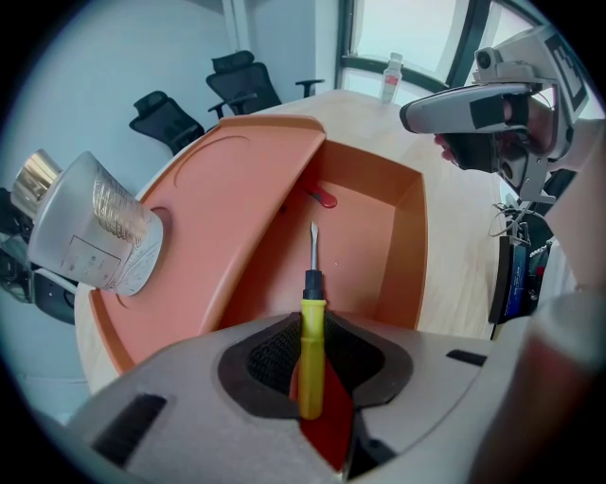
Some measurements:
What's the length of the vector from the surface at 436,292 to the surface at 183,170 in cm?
28.2 cm
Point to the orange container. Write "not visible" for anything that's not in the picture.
406,246
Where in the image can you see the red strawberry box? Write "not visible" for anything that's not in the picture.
not visible
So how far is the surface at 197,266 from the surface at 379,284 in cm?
14.0 cm
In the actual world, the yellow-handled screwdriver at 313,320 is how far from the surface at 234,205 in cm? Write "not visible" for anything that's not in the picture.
9.6 cm
